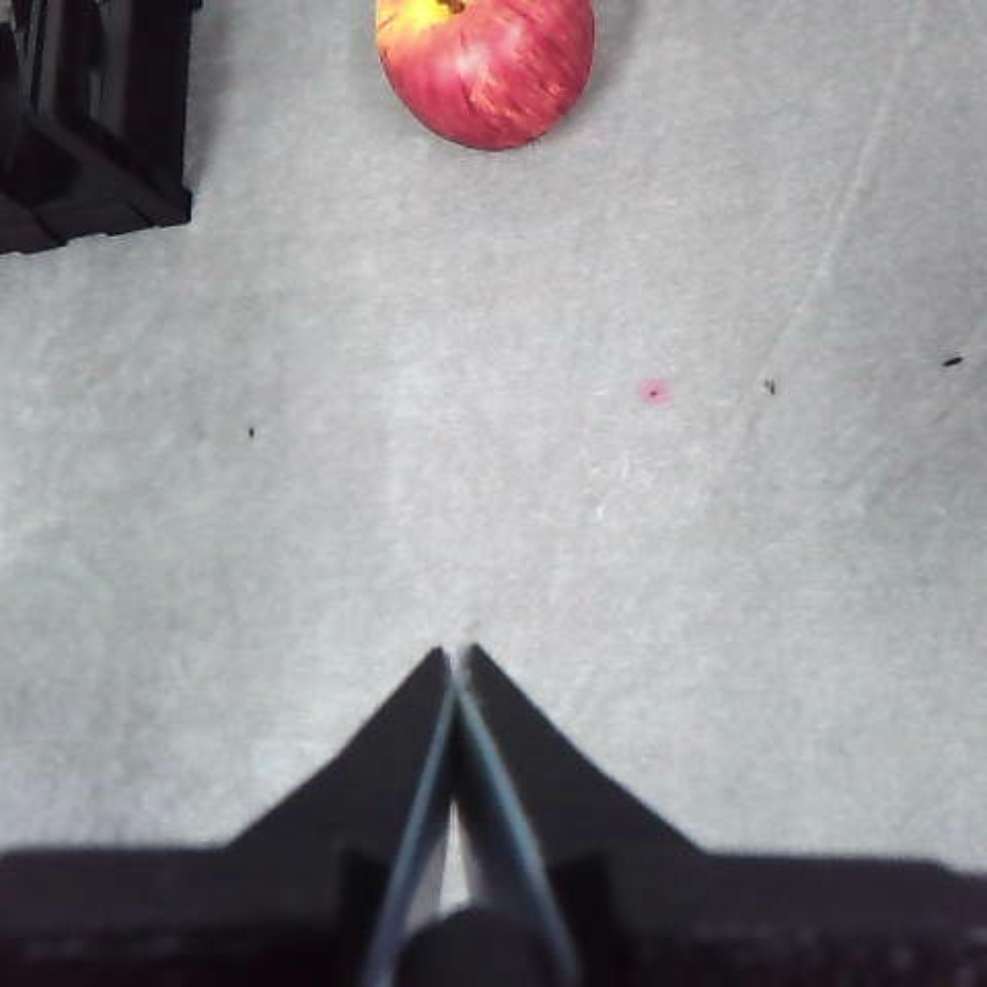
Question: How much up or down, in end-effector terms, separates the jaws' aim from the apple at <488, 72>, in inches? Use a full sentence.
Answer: The gripper's vertical error to the apple at <488, 72>, expressed in its own frame, is 3.5 in up.

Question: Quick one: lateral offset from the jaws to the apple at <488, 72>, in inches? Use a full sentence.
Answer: The off-center distance of the apple at <488, 72> from the gripper centerline is 0.4 in to the right.

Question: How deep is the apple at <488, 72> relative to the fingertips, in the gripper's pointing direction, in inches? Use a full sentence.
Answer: Depth-wise, along the approach, the apple at <488, 72> lies in front of the fingers by 8.5 in.

